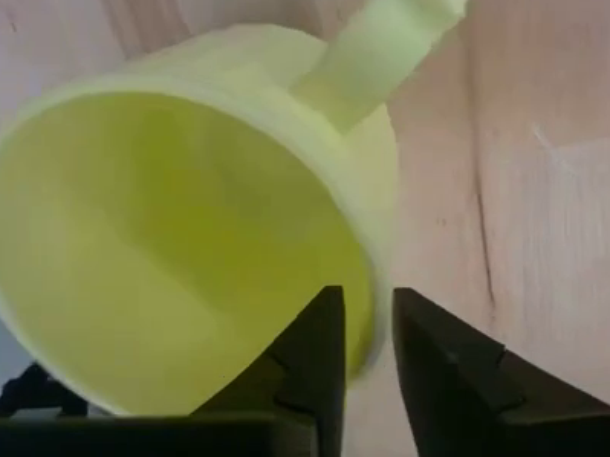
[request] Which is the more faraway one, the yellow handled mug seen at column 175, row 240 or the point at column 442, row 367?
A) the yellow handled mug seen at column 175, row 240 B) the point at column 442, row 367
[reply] A
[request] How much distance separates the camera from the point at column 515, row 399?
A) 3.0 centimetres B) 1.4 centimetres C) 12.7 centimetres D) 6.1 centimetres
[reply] D
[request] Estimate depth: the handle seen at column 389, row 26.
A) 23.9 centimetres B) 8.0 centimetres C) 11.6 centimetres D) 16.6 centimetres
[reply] B
